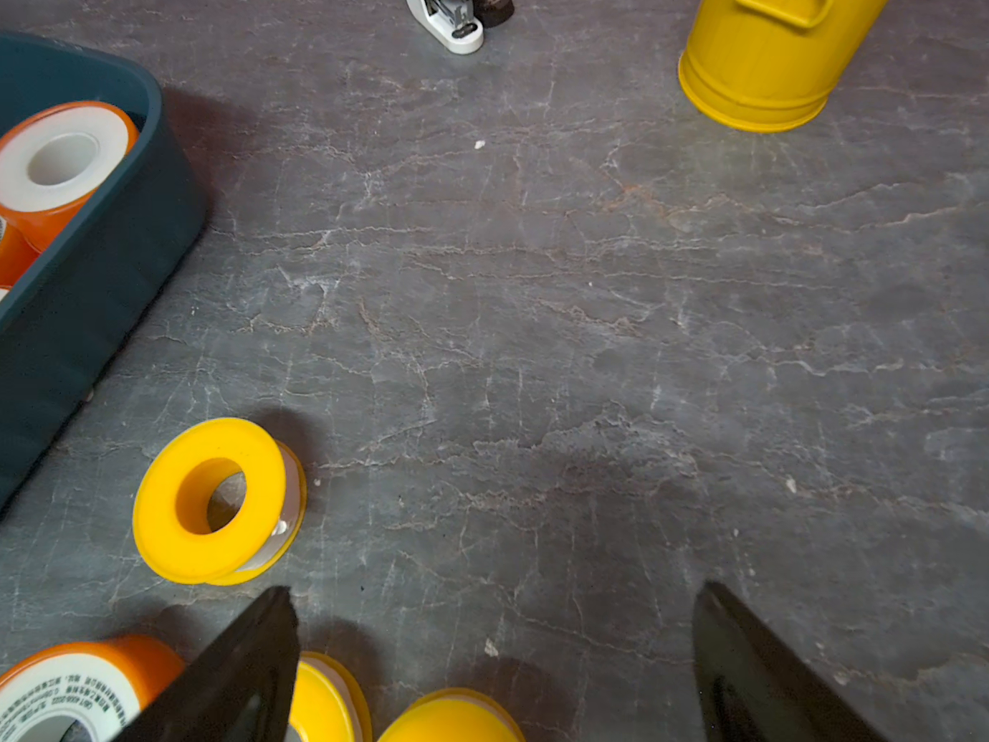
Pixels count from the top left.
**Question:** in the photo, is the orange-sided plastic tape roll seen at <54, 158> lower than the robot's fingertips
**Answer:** no

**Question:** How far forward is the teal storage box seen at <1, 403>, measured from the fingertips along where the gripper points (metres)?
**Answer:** 0.091 metres

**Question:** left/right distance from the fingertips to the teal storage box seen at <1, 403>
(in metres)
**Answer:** 0.187 metres to the left

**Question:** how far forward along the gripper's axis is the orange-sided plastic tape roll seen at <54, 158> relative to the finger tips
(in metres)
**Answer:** 0.182 metres

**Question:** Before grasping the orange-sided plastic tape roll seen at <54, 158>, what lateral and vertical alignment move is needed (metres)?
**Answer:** 0.213 metres to the left / 0.056 metres up

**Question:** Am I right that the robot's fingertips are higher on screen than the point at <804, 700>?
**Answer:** yes

